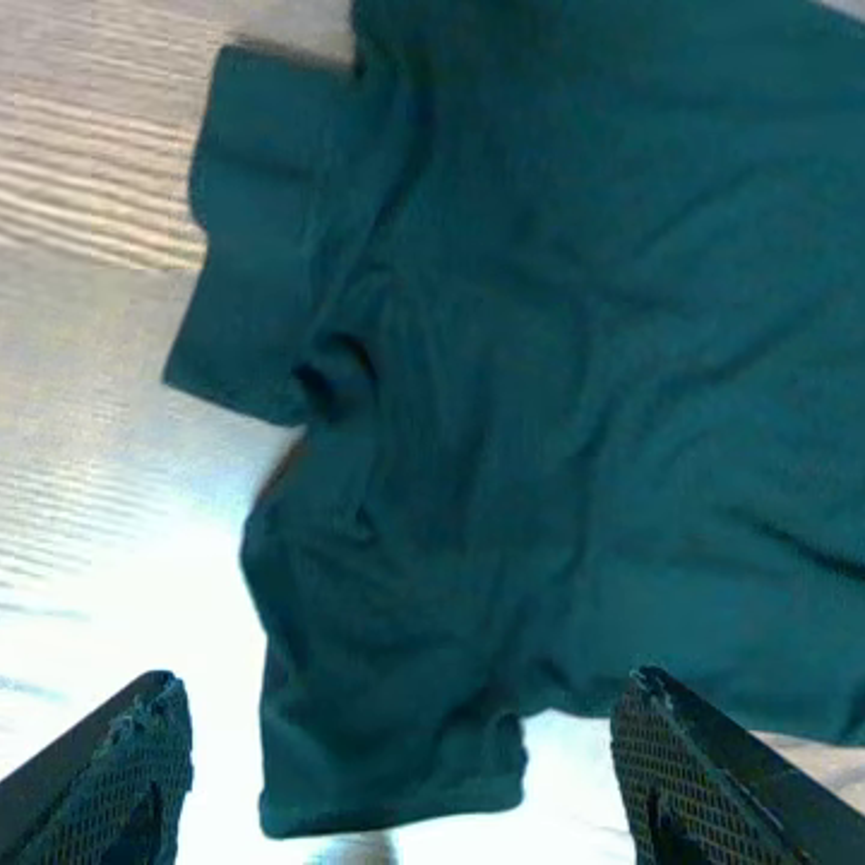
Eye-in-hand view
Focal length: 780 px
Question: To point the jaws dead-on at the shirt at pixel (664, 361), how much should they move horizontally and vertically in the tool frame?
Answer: Right 0.147 m / down 0.085 m.

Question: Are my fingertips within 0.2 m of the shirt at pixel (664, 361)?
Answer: Nope.

